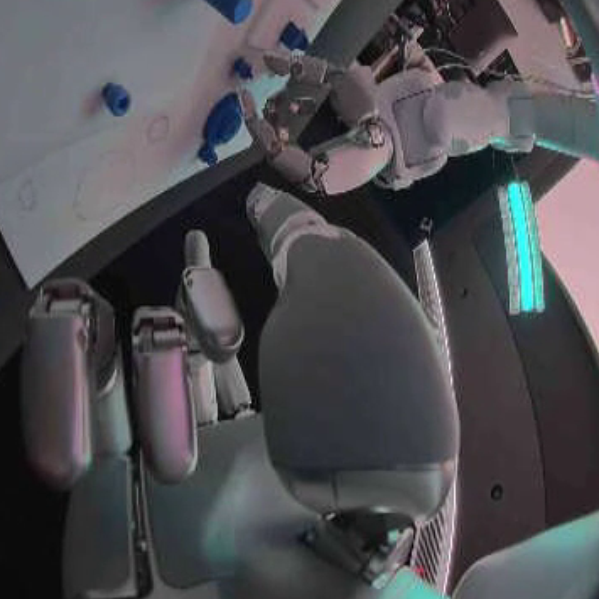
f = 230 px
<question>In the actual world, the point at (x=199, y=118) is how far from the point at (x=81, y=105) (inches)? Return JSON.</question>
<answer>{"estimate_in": 5.6}</answer>
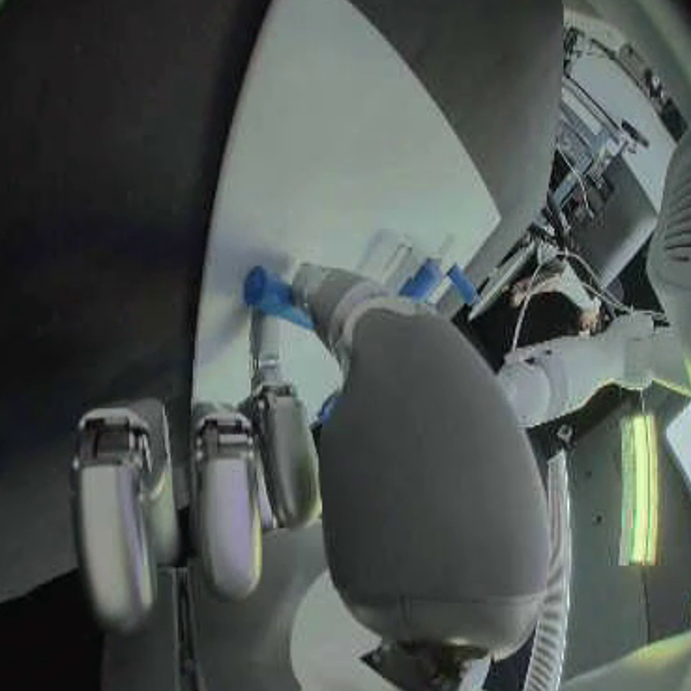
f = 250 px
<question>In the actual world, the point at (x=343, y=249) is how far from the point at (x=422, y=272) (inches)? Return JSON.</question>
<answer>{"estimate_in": 2.9}</answer>
